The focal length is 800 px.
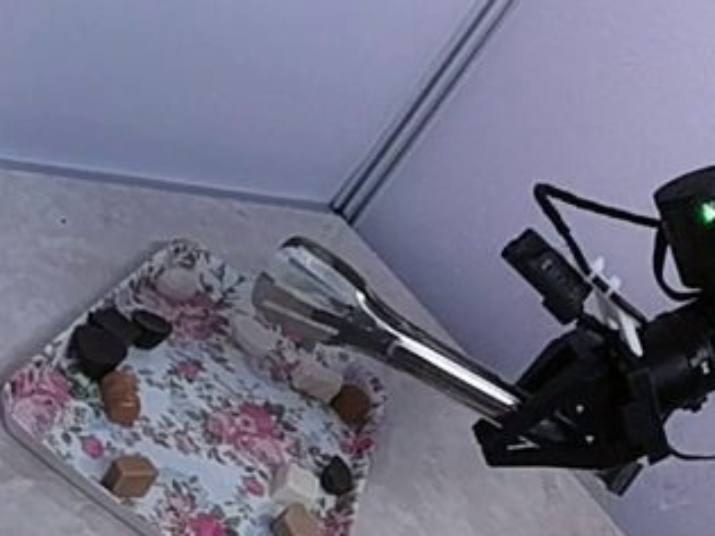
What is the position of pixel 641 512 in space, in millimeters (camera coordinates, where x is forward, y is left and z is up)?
(828, -320, -266)

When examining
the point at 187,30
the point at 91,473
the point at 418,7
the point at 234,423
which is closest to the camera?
the point at 91,473

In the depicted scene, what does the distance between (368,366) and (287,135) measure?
0.963 ft

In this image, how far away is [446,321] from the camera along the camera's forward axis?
0.980 meters

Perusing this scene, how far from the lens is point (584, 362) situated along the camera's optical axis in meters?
0.454

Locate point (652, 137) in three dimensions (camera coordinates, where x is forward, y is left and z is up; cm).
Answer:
(84.4, -32.9, 14.1)

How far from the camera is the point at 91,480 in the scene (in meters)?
0.383

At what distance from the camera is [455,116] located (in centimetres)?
98.4

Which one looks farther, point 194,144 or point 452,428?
point 194,144

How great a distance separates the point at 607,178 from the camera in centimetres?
87.1

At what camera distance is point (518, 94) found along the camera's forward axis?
93.6cm

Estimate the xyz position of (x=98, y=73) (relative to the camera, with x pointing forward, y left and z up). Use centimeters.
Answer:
(63.4, 21.4, 16.3)

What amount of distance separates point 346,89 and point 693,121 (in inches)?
15.23

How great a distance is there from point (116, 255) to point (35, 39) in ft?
0.595

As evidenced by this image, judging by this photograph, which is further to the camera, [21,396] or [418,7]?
[418,7]

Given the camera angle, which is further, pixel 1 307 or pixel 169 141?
pixel 169 141

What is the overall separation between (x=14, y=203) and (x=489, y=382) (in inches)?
14.19

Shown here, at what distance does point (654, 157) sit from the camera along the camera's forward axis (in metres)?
0.841

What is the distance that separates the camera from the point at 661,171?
2.740 ft

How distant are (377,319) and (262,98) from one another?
0.408 metres

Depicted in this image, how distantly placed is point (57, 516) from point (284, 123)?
564 millimetres

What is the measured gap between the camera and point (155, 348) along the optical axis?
52.1 centimetres

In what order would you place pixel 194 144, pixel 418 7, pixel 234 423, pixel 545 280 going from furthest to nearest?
pixel 418 7 > pixel 194 144 > pixel 234 423 > pixel 545 280
